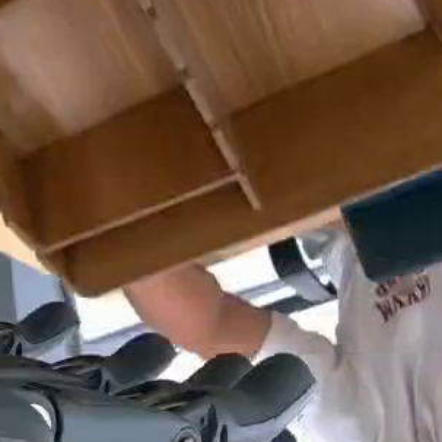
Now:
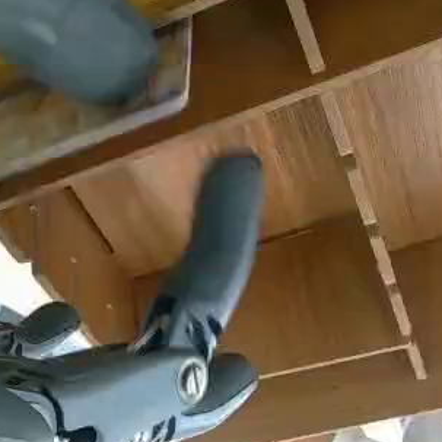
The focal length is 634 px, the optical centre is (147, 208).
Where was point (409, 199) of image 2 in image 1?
[240, 63]
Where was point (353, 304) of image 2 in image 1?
[195, 150]
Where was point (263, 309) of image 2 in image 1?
[126, 166]
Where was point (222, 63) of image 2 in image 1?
out of view
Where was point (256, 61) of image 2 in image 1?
out of view
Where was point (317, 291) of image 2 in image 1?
[167, 145]
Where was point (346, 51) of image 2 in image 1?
out of view
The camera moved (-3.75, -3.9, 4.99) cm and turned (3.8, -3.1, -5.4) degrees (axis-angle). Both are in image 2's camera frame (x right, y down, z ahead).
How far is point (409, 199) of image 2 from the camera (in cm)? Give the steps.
In image 1: (240, 63)
Lens distortion: small
Corrected for the turn = (240, 63) rotated by (-3.8, 3.1, 5.4) degrees = (285, 116)
Parallax in x = 285 - 409 = -124 px
Pixels from centre = 285 - 147 = 138 px
Depth = (focal length × move right - pixels from centre × move ahead) / parallax = (634 × (-3.75) - 138 × 4.99) / (-124) = (-2377.5 - 688.62) / (-124) = -3066.12 / (-124) = 24.7 cm
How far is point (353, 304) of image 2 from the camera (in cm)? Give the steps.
In image 1: (195, 150)
Lens distortion: small
Corrected for the turn = (195, 150) rotated by (-3.8, 3.1, 5.4) degrees = (233, 198)
Parallax in x = 233 - 353 = -120 px
Pixels from centre = 233 - 147 = 86 px
Depth = (focal length × move right - pixels from centre × move ahead) / parallax = (634 × (-3.75) - 86 × 4.99) / (-120) = (-2377.5 - 429.14) / (-120) = -2806.64 / (-120) = 23.4 cm
